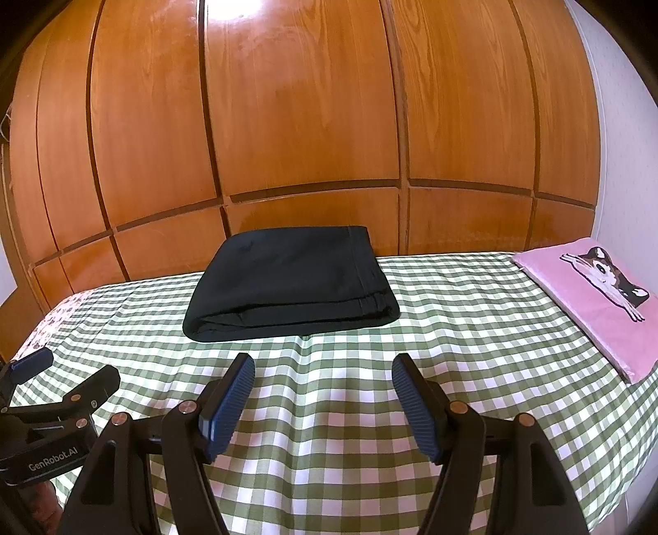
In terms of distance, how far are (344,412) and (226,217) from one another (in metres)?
0.461

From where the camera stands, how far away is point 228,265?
0.382 meters

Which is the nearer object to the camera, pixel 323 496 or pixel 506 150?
pixel 323 496

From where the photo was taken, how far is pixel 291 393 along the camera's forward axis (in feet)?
0.791

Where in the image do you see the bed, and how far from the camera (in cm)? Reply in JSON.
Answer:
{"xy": [370, 412], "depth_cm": 21.3}

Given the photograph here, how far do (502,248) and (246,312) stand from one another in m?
0.620

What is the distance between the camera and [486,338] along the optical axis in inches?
11.03

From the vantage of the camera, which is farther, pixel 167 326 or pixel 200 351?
pixel 167 326

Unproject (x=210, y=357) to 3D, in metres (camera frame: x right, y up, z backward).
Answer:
(-0.148, -0.095, -0.294)

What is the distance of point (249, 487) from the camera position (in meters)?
0.149

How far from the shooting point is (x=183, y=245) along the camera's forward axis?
53.8 cm

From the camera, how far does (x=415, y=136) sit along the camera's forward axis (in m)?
0.416

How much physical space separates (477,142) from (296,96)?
387mm

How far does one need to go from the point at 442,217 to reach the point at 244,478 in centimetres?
56.9

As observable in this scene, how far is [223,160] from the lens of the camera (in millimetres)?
444

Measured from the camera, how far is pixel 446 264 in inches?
17.76

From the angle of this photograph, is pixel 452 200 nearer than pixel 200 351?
No

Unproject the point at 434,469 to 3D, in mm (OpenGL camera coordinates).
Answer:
(90, -152, -150)
